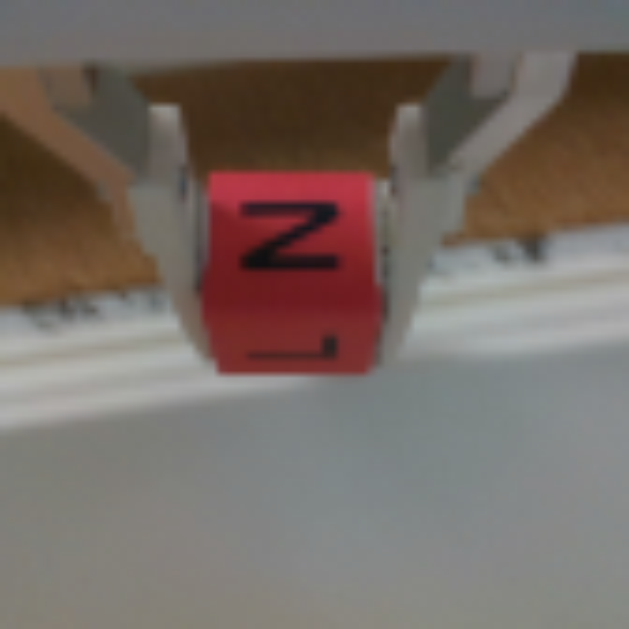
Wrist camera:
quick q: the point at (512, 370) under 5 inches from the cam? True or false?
false
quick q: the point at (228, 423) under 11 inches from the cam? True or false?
true
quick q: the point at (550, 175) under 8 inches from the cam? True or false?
false
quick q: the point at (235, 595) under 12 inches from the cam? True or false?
true
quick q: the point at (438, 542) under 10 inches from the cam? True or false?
true
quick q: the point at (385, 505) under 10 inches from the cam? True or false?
true
